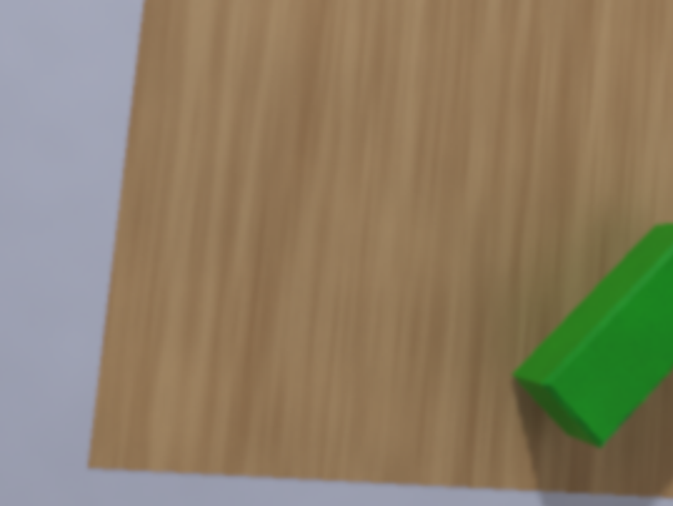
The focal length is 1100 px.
* **camera depth of point x=38, y=116:** 21.7 centimeters.
* **camera depth of the block near x=631, y=331:** 21.4 centimeters.
* **camera depth of point x=594, y=98:** 23.5 centimeters.
* **camera depth of point x=103, y=259:** 21.9 centimeters.
